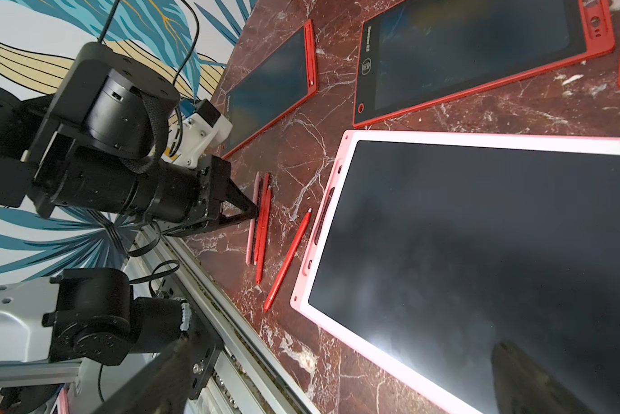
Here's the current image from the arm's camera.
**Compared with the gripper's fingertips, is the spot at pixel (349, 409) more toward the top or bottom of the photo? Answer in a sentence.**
The spot at pixel (349, 409) is nearer the bottom of the photo than the gripper's fingertips.

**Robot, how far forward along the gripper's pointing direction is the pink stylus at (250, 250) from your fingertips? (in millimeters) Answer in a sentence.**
Ignoring sideways offset, the pink stylus at (250, 250) is ahead of the fingertips along the tool axis by 252 mm.

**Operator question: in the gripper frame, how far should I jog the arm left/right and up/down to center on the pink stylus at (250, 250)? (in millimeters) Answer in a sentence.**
To center the pink stylus at (250, 250) on the tool axis, the gripper moves 117 mm left and 161 mm down.

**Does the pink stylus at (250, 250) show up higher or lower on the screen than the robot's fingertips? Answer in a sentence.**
In the photo, the pink stylus at (250, 250) appears higher than the robot's fingertips.

